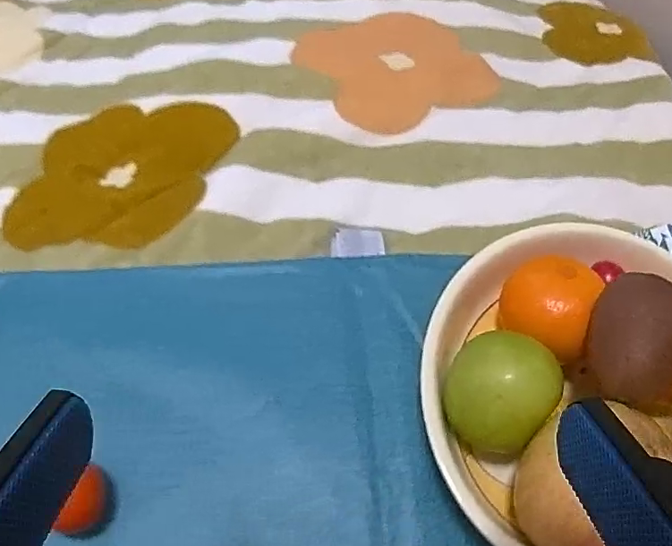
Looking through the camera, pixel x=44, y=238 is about 54.1 centimeters away.
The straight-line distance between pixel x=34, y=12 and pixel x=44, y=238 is 54.7 centimeters.
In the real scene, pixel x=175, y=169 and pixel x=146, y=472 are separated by 42.9 centimeters, point to point.
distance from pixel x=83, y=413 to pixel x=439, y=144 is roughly 60.7 centimeters
